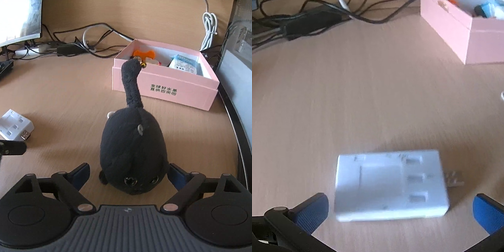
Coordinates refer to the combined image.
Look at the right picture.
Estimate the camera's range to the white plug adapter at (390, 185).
I'd estimate 15.6 centimeters.

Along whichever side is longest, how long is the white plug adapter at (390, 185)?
I'd put the white plug adapter at (390, 185) at 7.8 centimeters.

